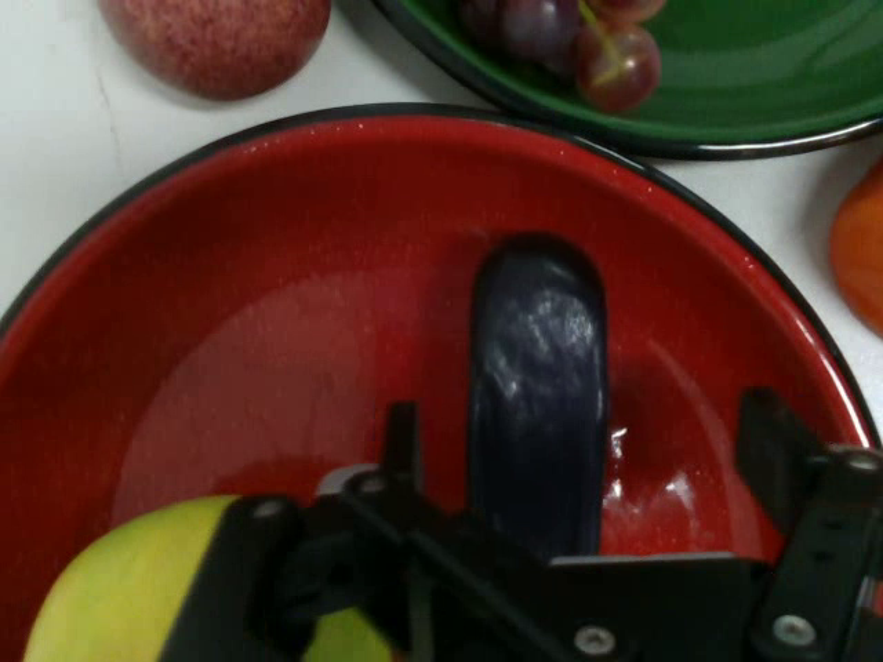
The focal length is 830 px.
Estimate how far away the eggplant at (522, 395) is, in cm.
20.0
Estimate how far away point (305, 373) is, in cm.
23.3
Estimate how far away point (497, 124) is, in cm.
20.1
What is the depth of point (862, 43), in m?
0.223
